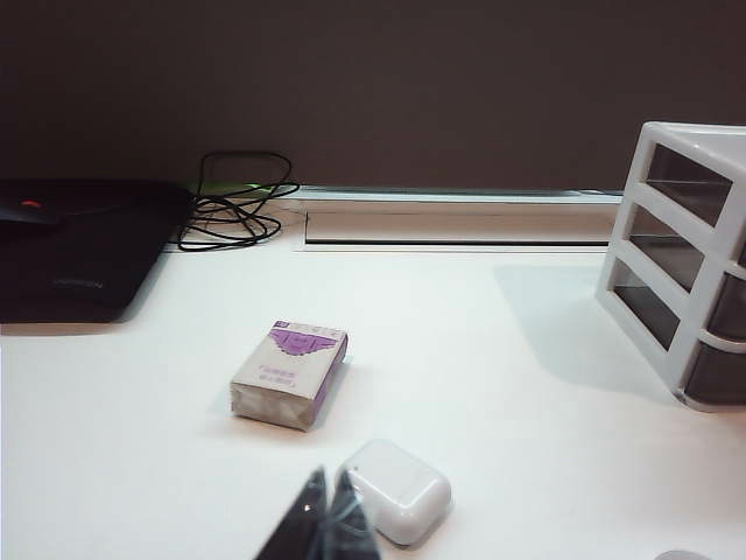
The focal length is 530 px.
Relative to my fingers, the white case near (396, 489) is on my right.
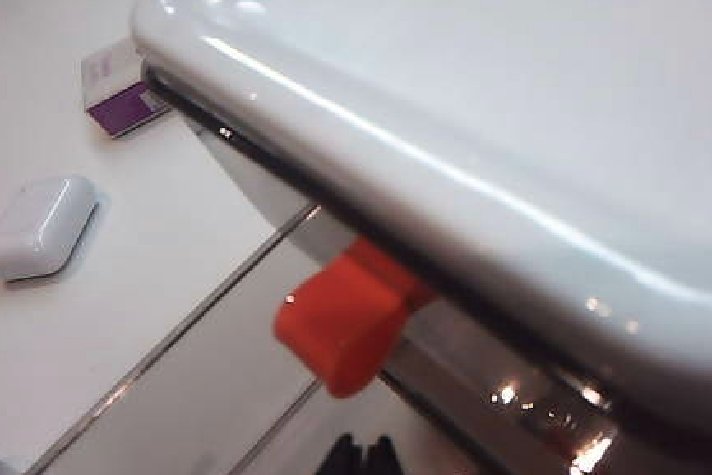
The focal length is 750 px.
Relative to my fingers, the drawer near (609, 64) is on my right.
